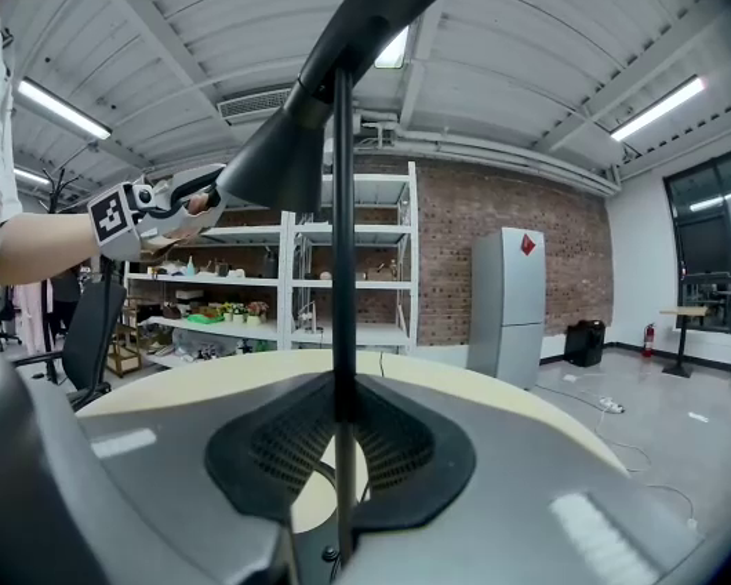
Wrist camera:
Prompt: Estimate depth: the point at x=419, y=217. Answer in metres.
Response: Maybe 2.13 metres.

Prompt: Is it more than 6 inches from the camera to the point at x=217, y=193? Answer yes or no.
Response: yes

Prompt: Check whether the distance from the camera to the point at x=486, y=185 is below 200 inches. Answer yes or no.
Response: yes

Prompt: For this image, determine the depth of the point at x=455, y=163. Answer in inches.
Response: Somewhere near 83 inches.

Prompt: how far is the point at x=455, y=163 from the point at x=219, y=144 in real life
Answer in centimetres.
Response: 306 centimetres

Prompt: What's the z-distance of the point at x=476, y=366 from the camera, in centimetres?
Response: Depth: 197 centimetres.

